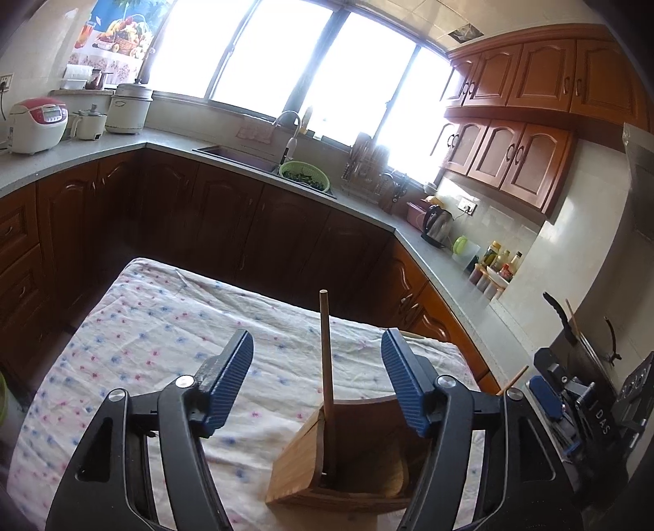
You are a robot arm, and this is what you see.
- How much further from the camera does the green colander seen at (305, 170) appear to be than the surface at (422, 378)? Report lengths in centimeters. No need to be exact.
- 139 cm
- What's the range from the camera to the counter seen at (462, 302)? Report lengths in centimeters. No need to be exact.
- 75 cm
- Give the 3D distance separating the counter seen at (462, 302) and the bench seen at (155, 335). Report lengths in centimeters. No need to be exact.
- 86 cm
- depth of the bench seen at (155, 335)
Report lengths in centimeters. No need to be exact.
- 29 cm
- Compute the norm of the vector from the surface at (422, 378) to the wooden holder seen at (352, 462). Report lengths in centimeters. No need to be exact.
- 19 cm
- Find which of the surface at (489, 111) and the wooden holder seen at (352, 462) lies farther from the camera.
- The surface at (489, 111)
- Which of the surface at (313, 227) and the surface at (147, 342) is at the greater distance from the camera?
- The surface at (313, 227)
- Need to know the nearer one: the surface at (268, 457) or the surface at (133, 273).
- The surface at (268, 457)
